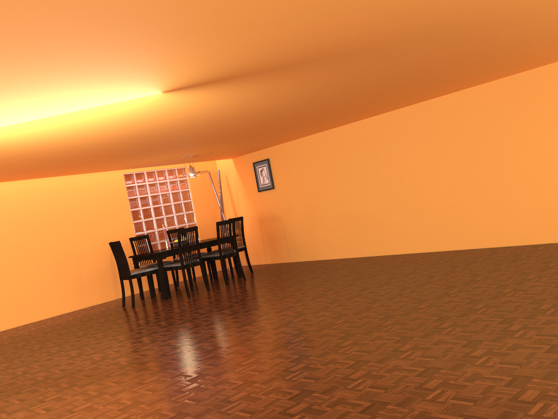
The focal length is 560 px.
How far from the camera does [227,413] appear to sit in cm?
253

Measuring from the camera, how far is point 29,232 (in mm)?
7077

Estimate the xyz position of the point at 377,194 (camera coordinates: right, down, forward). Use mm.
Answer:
(1229, -180, 6941)

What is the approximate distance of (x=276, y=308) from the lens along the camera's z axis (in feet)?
15.9

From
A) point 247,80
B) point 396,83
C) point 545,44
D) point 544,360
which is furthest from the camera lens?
point 396,83

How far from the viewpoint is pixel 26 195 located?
711cm

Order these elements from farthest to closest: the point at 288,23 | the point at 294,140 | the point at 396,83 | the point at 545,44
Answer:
the point at 294,140, the point at 396,83, the point at 545,44, the point at 288,23

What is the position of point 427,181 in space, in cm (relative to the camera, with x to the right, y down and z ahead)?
(171, -32, 640)

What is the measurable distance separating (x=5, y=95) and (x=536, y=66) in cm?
456

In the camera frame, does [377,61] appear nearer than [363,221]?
Yes

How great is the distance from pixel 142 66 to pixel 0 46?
2.48ft

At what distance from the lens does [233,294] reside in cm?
616

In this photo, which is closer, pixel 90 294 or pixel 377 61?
pixel 377 61

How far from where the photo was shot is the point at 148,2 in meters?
2.11

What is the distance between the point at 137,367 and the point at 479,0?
9.82 feet

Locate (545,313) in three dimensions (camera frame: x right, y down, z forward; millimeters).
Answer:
(1508, 587, 3138)

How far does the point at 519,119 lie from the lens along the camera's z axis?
18.2ft

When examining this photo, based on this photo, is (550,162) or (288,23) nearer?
(288,23)

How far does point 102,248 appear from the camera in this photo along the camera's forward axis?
303 inches

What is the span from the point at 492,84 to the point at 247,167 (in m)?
4.01

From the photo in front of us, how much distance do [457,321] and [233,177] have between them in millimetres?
6001

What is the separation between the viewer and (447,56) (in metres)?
4.07

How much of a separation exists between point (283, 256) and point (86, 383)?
197 inches
